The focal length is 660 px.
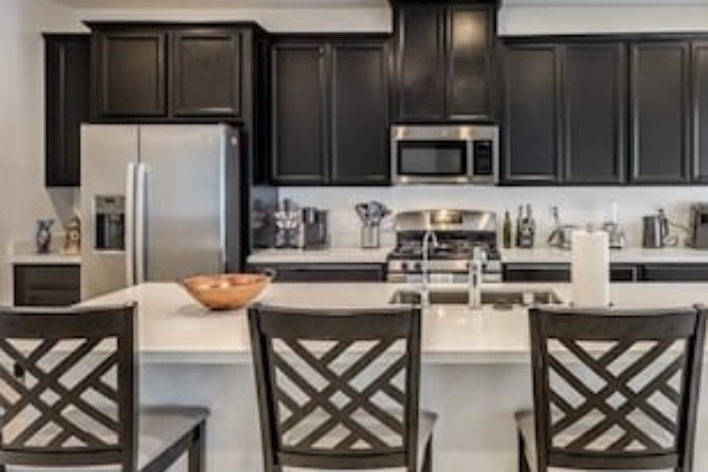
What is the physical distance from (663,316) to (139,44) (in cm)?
414

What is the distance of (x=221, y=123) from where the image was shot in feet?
15.2

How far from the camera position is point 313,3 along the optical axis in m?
4.74

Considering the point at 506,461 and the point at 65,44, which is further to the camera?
the point at 65,44

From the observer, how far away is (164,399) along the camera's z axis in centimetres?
247

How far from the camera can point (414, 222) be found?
194 inches

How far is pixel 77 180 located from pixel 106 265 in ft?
3.06

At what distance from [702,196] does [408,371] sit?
12.5ft

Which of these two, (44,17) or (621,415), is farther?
(44,17)

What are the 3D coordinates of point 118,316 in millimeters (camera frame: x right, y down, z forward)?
(-593, 201, 1850)

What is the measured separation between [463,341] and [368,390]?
0.40 metres

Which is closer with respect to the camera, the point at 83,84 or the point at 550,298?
the point at 550,298

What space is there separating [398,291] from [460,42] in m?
2.28

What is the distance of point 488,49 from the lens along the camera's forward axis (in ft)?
14.5

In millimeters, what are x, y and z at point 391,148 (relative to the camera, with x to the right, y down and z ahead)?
(291, -626, 4635)

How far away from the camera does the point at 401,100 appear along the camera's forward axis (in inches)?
180

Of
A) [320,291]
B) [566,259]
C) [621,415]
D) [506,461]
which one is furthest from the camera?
[566,259]

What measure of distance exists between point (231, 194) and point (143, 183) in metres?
0.52

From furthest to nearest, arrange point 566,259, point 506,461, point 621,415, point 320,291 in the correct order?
point 566,259 > point 320,291 > point 506,461 > point 621,415

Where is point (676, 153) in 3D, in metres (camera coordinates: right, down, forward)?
(2.31, -0.59, 4.36)

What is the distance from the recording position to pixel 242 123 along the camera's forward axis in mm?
4632

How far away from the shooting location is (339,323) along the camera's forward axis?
172 cm

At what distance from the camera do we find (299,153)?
481cm
